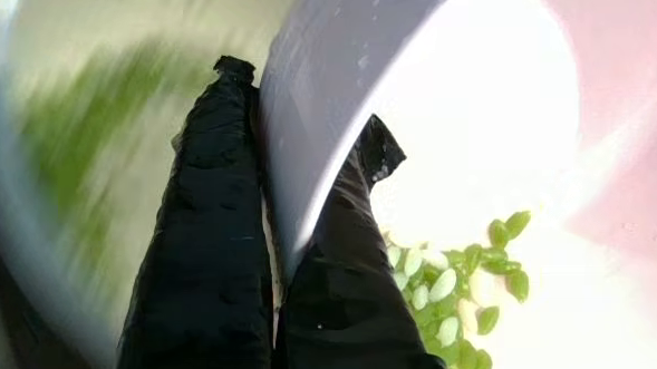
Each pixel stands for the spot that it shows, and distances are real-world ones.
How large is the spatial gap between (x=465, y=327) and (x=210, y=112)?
0.261 ft

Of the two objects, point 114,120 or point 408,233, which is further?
point 114,120

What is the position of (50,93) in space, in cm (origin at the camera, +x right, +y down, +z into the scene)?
(-14.0, -4.6, 34.9)

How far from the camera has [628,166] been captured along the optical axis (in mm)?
181

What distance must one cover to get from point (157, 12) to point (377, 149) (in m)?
0.298

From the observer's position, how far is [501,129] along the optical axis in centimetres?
17.3

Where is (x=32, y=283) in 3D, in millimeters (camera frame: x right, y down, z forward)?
(-98, 34, 231)

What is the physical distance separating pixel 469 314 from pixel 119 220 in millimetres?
227

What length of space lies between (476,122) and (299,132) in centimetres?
7.5

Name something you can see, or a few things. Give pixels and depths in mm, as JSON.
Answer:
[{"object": "bowl", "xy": [640, 110], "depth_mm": 178}]

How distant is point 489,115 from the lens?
17.0 cm

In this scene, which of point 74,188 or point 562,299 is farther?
point 74,188

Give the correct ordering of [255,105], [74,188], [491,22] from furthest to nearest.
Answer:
[74,188]
[491,22]
[255,105]

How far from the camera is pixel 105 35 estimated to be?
0.373 metres

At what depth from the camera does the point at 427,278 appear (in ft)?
0.555

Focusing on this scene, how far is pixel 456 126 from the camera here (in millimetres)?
168

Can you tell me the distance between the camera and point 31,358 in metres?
0.229

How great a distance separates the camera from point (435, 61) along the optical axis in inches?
6.34
